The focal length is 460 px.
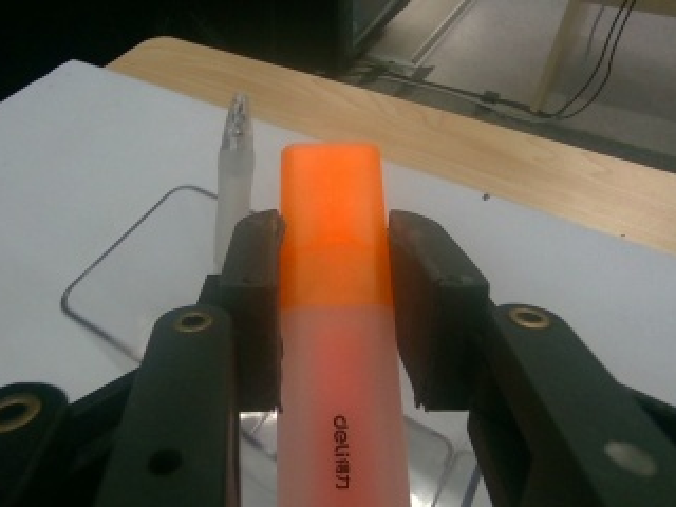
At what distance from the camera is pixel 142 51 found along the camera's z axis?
1.537 ft

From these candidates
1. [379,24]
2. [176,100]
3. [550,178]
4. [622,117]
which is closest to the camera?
[550,178]

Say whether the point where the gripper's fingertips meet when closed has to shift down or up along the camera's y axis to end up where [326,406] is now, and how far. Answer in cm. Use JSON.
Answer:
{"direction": "down", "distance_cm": 1.8}

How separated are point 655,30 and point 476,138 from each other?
1899mm

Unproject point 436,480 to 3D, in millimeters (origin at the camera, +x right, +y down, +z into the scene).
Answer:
(41, 95, 195)

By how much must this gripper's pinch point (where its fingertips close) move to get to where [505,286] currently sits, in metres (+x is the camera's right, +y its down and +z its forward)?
(0.091, 0.009, 0.145)

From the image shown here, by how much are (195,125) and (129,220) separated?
10.3cm

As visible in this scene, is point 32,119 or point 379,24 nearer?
point 32,119

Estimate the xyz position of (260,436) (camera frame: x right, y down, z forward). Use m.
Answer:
(-0.035, 0.082, 0.203)

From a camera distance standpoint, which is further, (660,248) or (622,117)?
(622,117)

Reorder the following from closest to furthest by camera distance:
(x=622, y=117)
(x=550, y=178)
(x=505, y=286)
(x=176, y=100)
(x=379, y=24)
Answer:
(x=505, y=286) → (x=550, y=178) → (x=176, y=100) → (x=622, y=117) → (x=379, y=24)

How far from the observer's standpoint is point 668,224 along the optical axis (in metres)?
0.309

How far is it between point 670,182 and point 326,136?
246 millimetres

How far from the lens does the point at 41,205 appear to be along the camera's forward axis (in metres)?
0.299

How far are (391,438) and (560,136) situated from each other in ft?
4.935

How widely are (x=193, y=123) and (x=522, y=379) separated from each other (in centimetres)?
34.4

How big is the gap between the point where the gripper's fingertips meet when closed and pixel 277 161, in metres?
0.228

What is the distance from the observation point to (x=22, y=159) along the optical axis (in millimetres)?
330

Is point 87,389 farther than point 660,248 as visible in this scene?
No

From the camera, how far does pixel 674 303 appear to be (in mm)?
251

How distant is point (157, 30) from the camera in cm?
127.2

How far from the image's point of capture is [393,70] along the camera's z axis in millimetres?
1644

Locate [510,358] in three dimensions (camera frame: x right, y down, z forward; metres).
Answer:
(0.024, 0.015, 0.067)

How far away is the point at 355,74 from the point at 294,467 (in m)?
1.689

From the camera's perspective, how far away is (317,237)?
0.092 metres

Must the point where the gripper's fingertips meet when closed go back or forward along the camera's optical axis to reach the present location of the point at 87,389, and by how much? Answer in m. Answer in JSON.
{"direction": "forward", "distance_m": 0.106}

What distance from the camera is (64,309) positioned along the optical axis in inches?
9.79
